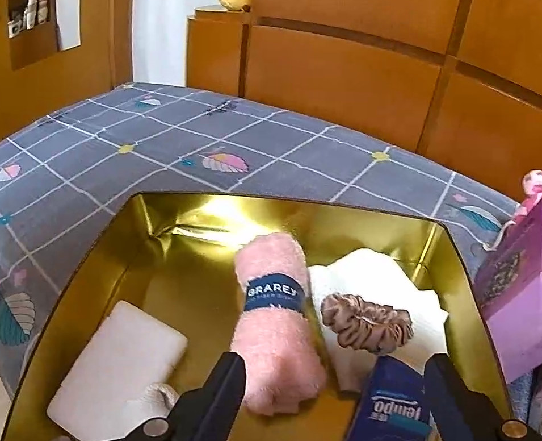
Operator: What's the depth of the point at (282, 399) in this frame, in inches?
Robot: 7.0 in
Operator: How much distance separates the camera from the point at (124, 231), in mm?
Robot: 284 mm
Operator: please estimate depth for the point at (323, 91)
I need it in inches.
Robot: 23.5 in
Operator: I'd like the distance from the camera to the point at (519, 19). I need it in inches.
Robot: 13.2 in
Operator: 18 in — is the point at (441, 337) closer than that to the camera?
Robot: yes
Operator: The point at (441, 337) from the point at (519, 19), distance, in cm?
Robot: 44.7 cm
